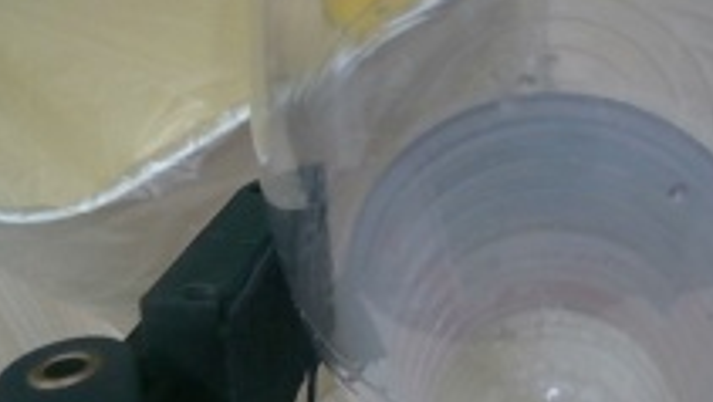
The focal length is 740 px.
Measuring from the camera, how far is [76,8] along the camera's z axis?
11.17 inches

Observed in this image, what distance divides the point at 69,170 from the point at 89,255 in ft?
0.54

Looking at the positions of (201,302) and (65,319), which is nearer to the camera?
(201,302)

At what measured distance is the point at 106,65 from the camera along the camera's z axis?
30.4 cm

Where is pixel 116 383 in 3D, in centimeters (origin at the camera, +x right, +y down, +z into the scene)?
(-1.9, 1.5, 6.6)

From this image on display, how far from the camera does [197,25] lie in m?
0.32

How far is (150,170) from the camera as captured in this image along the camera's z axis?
14.9cm

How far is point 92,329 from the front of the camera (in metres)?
0.30

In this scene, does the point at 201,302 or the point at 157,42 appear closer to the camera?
the point at 201,302

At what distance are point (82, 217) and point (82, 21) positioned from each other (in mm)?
165

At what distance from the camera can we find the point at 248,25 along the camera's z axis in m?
0.34

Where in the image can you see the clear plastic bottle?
(566,99)

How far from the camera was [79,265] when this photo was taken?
0.16 meters

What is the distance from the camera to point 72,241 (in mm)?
152

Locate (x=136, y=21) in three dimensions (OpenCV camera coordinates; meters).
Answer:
(-0.084, -0.070, 0.303)

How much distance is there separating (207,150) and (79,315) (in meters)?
0.18

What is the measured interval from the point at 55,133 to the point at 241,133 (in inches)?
6.93
